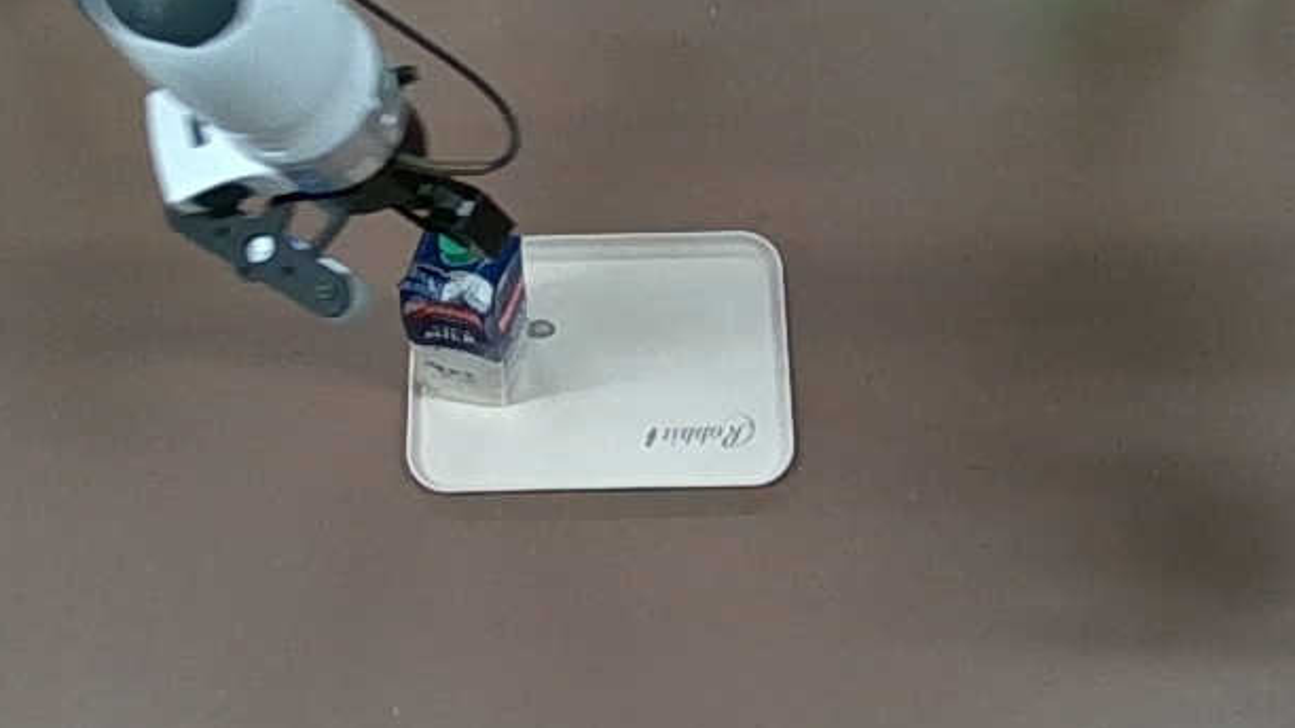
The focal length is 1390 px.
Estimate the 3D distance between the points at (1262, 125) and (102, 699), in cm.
106.3
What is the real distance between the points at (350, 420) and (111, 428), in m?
0.194
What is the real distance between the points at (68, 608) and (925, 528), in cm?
66.6
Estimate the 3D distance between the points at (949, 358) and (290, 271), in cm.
61.3
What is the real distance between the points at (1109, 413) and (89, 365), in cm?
82.9
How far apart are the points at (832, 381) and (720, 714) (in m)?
0.281
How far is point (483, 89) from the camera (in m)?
1.227
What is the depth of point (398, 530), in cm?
109.3
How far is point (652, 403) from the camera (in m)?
1.119
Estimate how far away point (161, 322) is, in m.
1.159
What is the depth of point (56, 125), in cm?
123.4
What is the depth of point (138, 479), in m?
1.115
